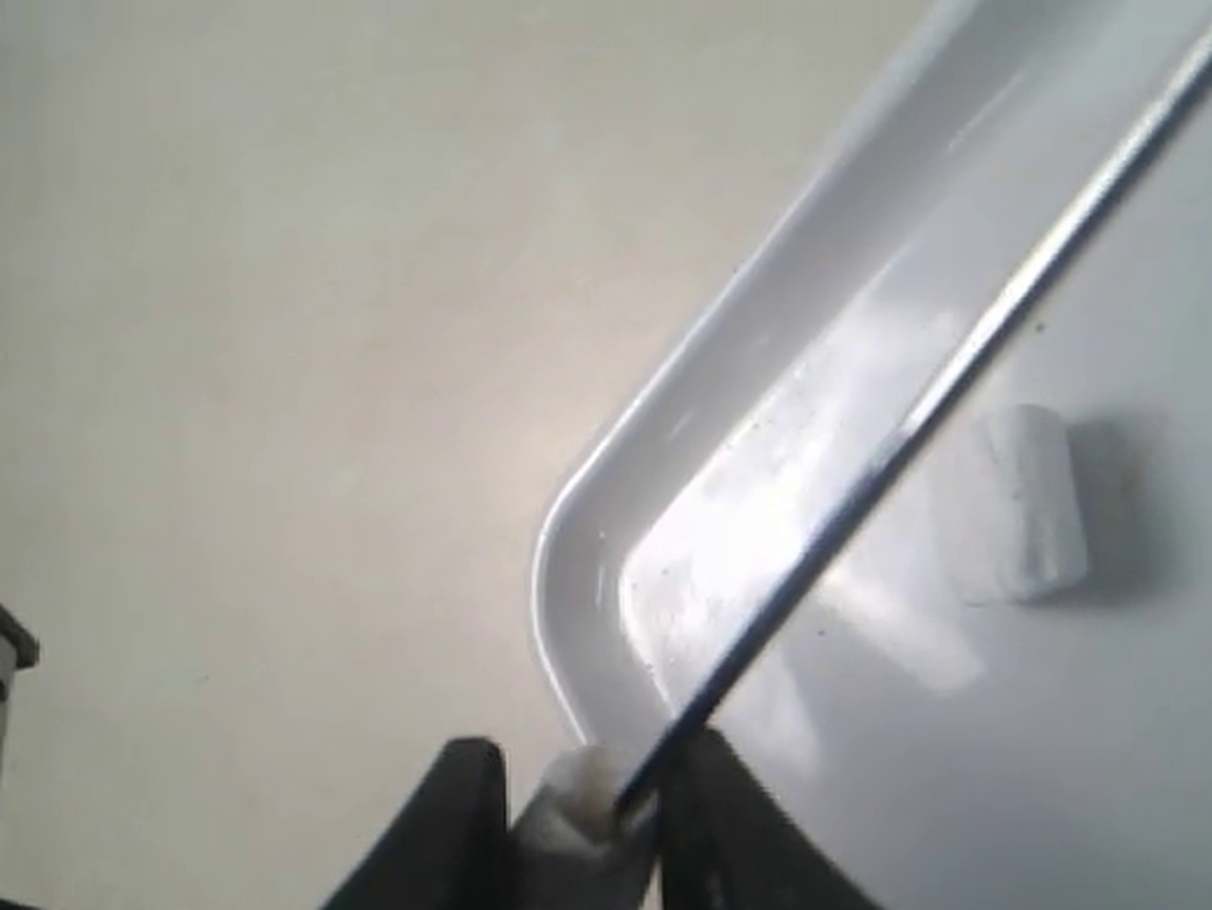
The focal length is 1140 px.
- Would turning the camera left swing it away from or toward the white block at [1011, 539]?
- away from
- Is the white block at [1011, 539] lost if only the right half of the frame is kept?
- no
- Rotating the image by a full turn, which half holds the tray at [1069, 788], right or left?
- right
